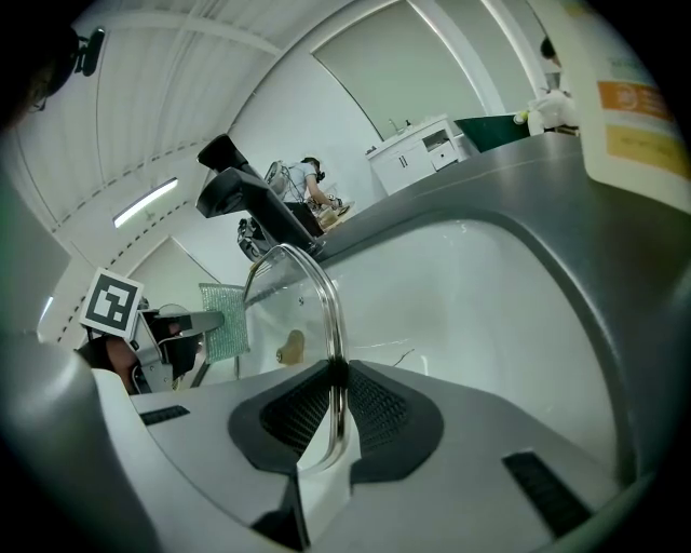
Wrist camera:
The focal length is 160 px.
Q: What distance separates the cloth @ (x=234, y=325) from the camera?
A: 23.9 centimeters
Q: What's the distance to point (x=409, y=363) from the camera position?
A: 16.9 centimeters
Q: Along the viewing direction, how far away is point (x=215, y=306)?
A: 21.3 centimeters
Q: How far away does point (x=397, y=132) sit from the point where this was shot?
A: 158.3 centimeters
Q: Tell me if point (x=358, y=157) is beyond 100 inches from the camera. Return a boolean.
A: false
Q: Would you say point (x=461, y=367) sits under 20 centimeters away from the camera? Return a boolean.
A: true
